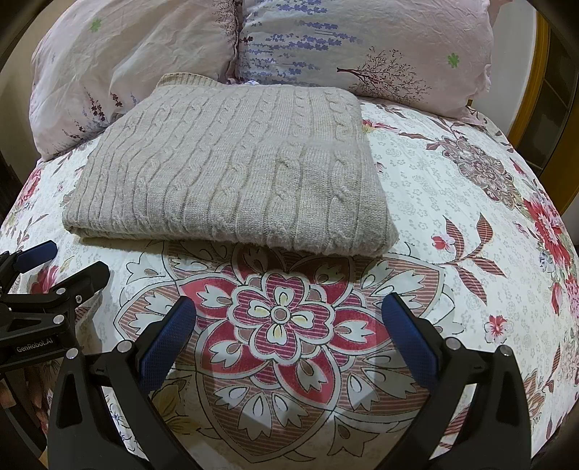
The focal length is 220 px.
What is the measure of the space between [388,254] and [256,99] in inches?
5.48

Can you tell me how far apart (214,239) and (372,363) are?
9.3 cm

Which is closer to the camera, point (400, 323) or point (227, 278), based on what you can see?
point (400, 323)

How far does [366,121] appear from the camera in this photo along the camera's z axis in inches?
8.01

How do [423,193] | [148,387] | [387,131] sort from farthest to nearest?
[387,131] > [423,193] > [148,387]

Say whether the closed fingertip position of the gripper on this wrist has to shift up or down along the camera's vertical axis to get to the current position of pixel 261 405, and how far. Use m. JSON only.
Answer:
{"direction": "down", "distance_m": 0.035}

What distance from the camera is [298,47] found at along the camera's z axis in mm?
196

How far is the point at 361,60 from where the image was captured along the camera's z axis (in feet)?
0.65

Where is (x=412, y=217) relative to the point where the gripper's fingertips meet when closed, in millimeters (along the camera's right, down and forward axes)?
(82, -51, 5)

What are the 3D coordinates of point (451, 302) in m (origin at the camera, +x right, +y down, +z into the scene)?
(0.094, 0.037, 0.100)

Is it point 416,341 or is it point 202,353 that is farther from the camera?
point 202,353

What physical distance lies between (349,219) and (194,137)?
0.10 metres

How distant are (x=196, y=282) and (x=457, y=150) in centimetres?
27.6

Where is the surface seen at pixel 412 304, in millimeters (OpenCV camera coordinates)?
(65, 34, 101)

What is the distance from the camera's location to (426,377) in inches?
2.16

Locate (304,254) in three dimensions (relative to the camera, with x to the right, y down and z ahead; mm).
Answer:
(8, 8, 118)

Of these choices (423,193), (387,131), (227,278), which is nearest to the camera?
(227,278)

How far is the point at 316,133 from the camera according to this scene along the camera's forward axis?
11.4cm

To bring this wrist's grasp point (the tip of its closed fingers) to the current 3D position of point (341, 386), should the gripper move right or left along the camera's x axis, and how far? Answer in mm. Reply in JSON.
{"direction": "right", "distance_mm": 21}

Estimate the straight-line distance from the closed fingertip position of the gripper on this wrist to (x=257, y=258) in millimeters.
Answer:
34

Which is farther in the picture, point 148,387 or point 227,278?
point 227,278

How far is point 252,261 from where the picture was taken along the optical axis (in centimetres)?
11.6

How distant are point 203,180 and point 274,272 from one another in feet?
0.19

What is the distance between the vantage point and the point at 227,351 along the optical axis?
9.0cm

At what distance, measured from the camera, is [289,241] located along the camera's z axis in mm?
93

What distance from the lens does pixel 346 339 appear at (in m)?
0.09
